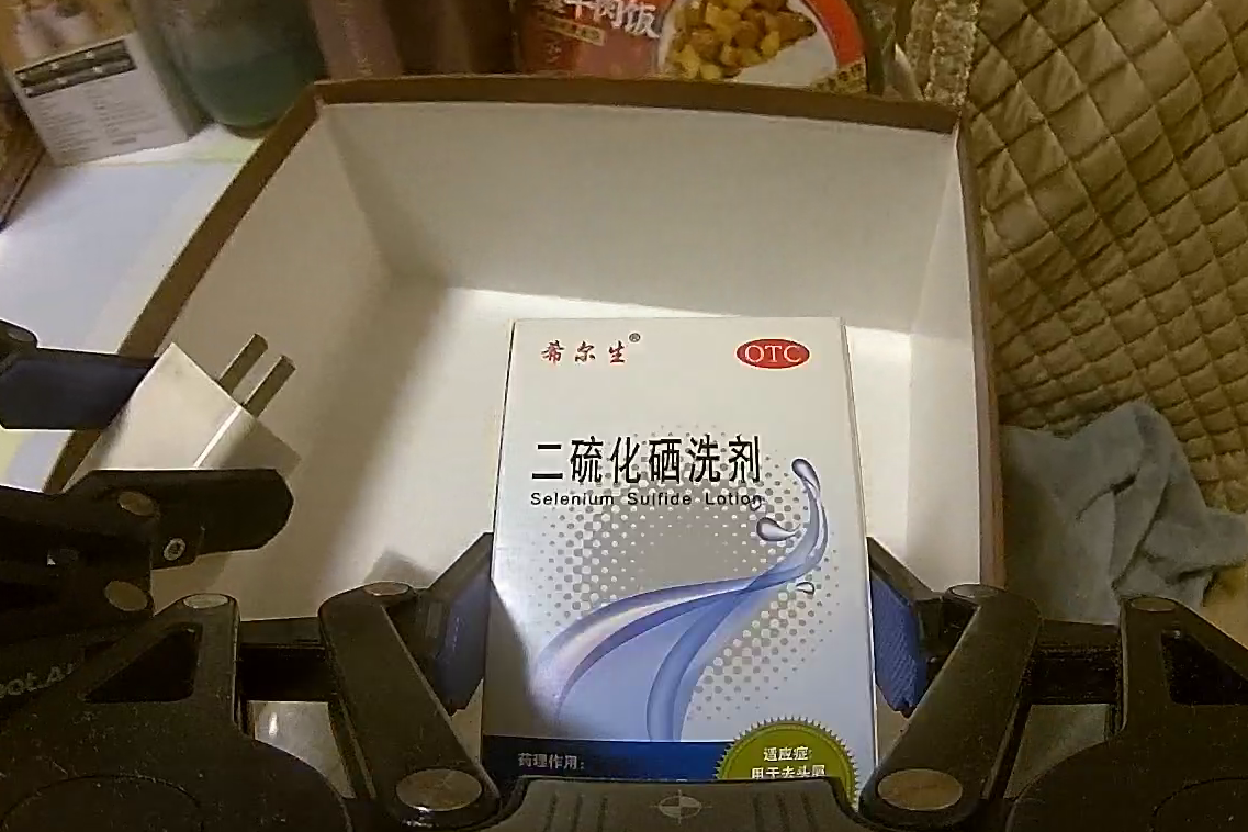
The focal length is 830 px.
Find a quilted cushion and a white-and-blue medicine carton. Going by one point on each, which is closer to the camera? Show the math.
Quilted cushion: pixel (1187, 125), depth ≈ 39.3 cm
White-and-blue medicine carton: pixel (682, 542), depth ≈ 12.1 cm
Depths: 12.1 < 39.3
Closer to the camera: white-and-blue medicine carton
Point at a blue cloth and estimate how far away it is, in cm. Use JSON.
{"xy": [1132, 509], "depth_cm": 48.1}
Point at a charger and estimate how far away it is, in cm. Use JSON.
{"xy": [210, 416], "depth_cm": 15.9}
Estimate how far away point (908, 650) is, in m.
0.101
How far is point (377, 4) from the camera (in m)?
0.365
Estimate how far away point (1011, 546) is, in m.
0.484
